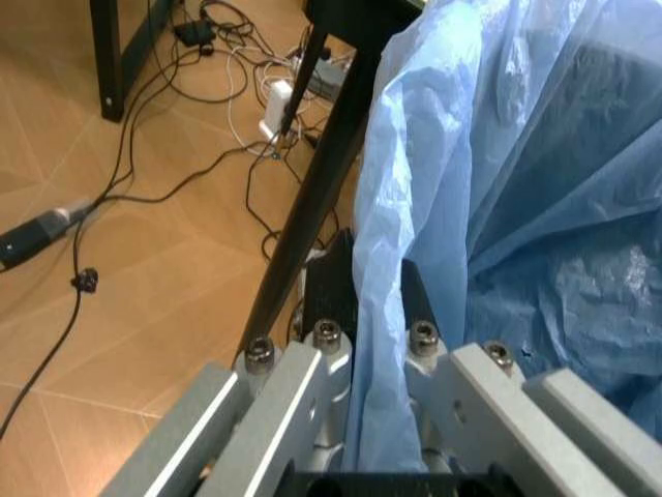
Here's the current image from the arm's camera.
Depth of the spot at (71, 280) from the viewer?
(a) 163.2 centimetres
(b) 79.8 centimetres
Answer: (b) 79.8 centimetres
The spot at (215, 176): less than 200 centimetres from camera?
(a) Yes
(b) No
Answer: (a) Yes
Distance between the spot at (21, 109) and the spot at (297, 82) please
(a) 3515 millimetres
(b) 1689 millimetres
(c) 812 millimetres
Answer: (c) 812 millimetres
